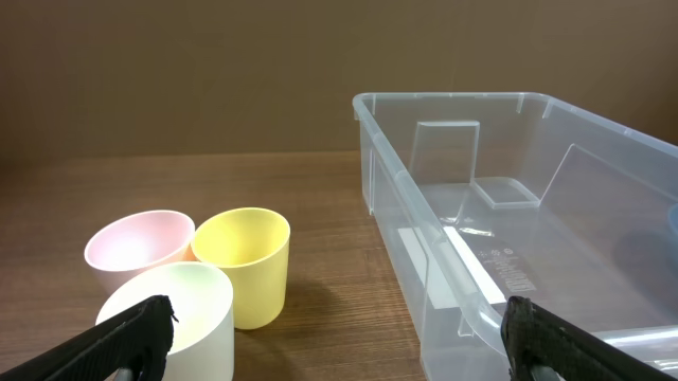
Please say distance from gripper finger tip until the yellow cup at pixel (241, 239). In centimetres, please.
Answer:
23.6
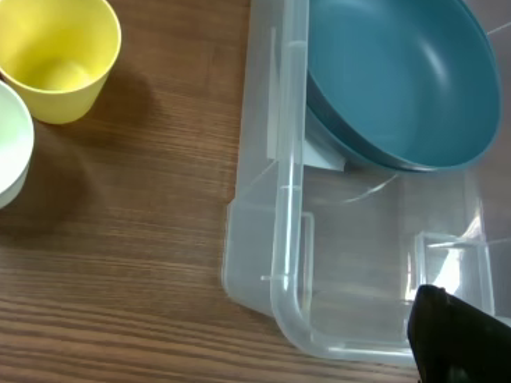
Please say distance from gripper finger tip until the yellow cup. In centimetres, please.
Answer:
26.4
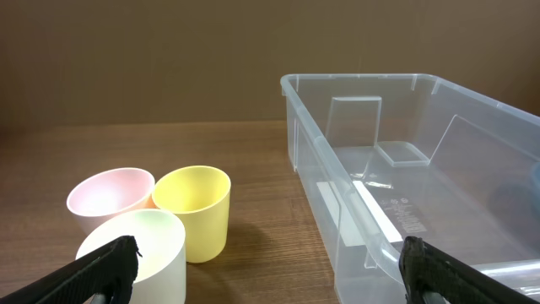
Please say distance from gripper finger tip until the yellow cup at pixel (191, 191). In centimetres, please.
Answer:
23.6
